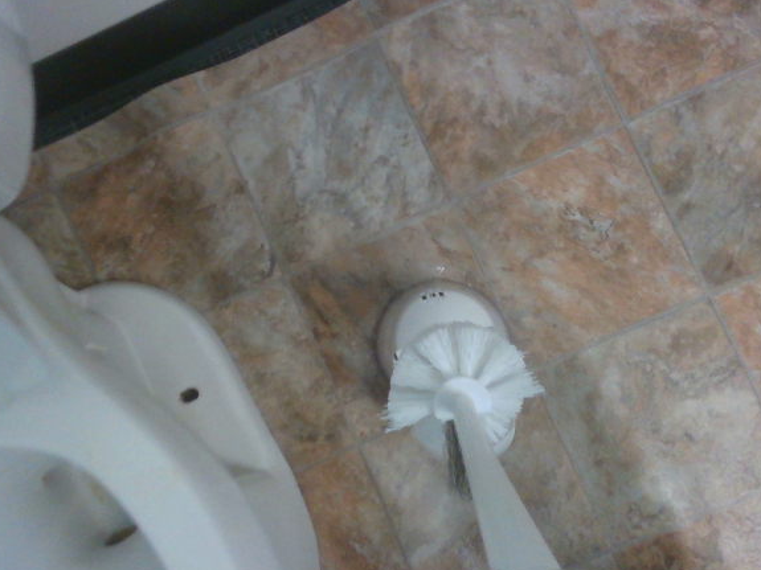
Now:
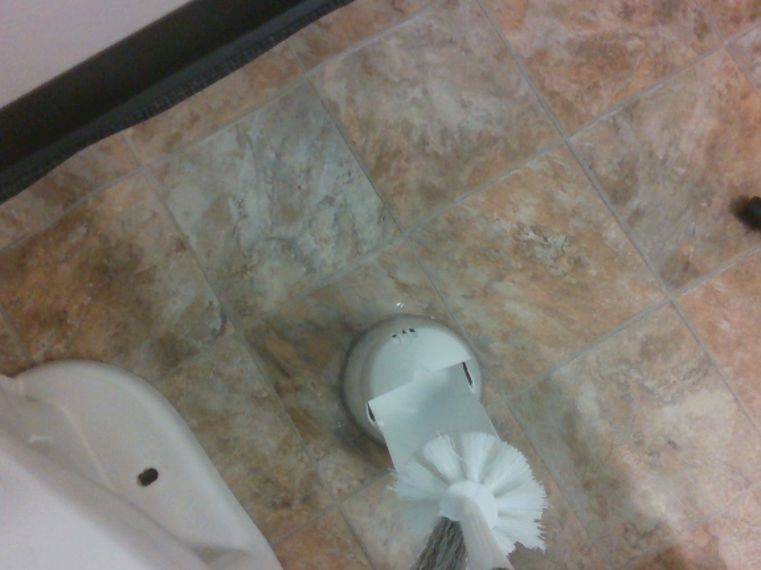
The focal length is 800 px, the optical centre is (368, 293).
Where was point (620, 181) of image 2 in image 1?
[674, 172]
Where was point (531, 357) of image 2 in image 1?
[560, 334]
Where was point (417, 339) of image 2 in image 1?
[445, 301]
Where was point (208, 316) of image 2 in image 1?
[258, 258]
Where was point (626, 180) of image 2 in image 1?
[681, 171]
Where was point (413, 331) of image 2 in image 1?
[442, 294]
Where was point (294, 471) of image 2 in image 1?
[322, 410]
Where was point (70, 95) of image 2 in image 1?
[152, 35]
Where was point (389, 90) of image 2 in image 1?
[456, 58]
